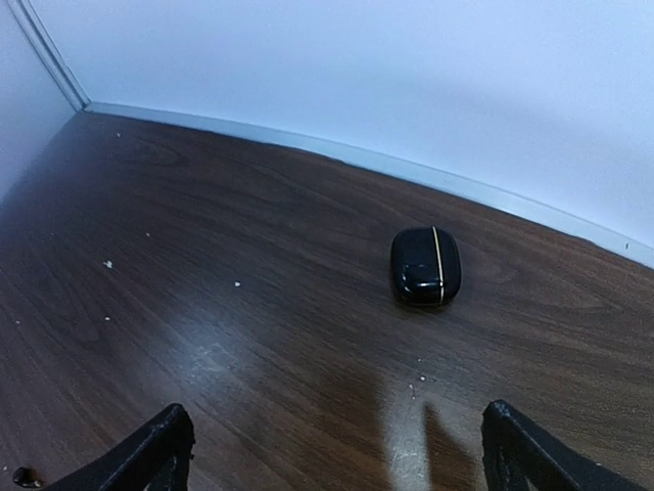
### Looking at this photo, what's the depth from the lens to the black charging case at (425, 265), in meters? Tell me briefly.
The camera is 0.211 m from the black charging case.

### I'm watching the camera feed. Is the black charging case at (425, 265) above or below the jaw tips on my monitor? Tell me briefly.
In the photo, the black charging case at (425, 265) is above the jaw tips.

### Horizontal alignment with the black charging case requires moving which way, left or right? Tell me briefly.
Going by the photo, right.

